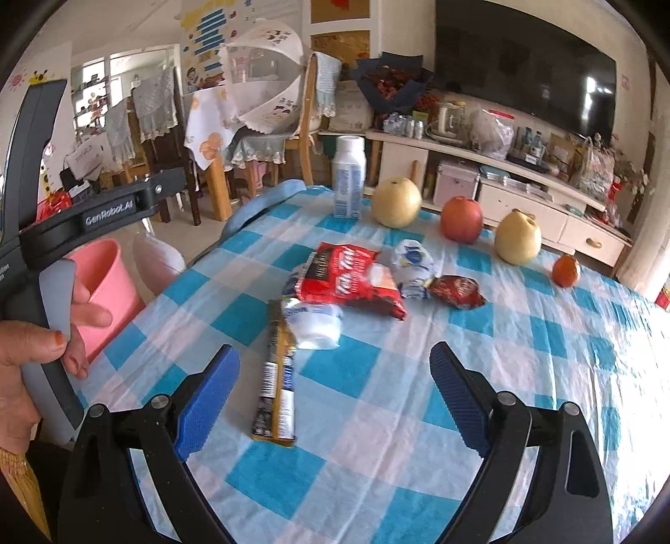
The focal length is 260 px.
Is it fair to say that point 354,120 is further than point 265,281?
Yes

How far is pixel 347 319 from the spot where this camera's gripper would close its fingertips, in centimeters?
13.1

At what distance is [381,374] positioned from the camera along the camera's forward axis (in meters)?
0.211

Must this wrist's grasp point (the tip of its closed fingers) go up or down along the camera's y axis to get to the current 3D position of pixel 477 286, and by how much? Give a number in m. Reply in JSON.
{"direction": "up", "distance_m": 0.026}

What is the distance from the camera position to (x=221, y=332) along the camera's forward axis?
24.0 centimetres

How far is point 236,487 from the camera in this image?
129 mm

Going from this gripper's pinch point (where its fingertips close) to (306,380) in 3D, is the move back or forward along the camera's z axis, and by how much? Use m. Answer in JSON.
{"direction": "forward", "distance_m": 0.076}

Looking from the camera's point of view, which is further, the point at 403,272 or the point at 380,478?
the point at 403,272

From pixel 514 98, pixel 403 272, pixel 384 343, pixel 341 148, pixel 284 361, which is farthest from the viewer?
pixel 514 98

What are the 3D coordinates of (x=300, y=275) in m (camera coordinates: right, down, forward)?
(-0.036, -0.002, 0.254)

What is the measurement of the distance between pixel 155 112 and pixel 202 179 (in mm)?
523

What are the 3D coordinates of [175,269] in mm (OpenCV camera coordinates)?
(-234, -11, 320)

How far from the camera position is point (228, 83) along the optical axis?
87.5 centimetres

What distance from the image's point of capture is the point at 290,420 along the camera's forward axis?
0.167 metres

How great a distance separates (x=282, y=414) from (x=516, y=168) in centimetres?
142.3

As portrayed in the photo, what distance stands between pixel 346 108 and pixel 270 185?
77.4 centimetres

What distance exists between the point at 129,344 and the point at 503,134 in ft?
4.872

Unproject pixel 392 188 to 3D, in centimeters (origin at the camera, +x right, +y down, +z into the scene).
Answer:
(8.3, -13.4, 37.0)

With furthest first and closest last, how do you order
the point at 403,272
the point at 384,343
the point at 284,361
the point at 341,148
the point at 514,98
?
the point at 514,98 → the point at 341,148 → the point at 403,272 → the point at 384,343 → the point at 284,361

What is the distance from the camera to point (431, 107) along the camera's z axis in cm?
115.1

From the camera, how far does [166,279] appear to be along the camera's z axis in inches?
12.68

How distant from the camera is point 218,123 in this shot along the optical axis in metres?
1.027

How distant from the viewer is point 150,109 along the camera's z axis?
84.6 cm

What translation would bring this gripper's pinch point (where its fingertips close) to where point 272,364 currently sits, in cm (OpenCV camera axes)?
(-5.3, 3.3, 6.5)

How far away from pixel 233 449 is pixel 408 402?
14.5 centimetres

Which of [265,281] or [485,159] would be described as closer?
[265,281]

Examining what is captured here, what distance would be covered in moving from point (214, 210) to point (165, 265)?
1.191 meters
